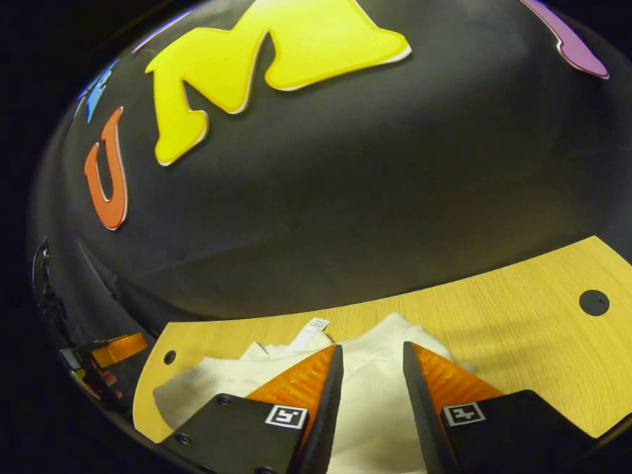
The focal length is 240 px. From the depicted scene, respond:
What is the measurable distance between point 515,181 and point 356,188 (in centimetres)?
19.8

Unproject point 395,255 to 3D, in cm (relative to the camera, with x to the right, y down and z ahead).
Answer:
(10.7, 2.9, 30.2)

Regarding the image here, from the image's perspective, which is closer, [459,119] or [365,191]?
[459,119]

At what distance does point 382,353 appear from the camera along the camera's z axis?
0.243 metres

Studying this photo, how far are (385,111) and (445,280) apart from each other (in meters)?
0.290

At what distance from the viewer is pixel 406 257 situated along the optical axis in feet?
0.982

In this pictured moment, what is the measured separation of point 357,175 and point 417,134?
3.24 inches

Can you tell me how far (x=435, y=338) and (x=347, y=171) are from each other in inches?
9.80

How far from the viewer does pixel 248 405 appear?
0.218 feet

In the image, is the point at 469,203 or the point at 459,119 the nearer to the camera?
the point at 459,119

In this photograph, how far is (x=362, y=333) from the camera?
0.302 m

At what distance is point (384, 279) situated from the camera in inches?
13.06

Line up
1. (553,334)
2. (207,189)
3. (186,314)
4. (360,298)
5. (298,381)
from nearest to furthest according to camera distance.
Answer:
(298,381) < (553,334) < (207,189) < (360,298) < (186,314)

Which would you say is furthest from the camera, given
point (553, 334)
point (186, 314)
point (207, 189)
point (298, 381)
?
point (186, 314)

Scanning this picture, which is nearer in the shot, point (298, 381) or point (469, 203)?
point (298, 381)

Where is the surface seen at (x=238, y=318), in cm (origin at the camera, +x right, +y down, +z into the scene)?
(-18.1, 19.7, 47.2)

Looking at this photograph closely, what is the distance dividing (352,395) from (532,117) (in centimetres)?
42.7

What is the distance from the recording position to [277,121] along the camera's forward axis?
22.7 cm

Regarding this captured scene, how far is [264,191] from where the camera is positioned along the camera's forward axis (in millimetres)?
282

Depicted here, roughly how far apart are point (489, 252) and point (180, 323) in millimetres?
764

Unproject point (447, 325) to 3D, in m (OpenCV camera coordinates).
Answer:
(0.167, 0.132, 0.249)

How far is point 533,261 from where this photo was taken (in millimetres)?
255

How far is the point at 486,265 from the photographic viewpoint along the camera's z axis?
0.285 metres
